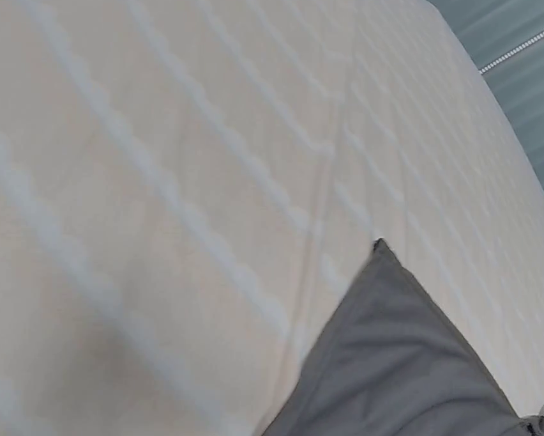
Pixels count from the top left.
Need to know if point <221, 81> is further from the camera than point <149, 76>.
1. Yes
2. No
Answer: 1.
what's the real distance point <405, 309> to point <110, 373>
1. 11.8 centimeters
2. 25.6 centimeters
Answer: 2.
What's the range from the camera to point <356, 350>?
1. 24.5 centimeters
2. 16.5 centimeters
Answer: 1.
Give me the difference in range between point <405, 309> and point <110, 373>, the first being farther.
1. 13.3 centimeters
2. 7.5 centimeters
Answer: 1.
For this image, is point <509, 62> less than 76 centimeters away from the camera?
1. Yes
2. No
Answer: 2.
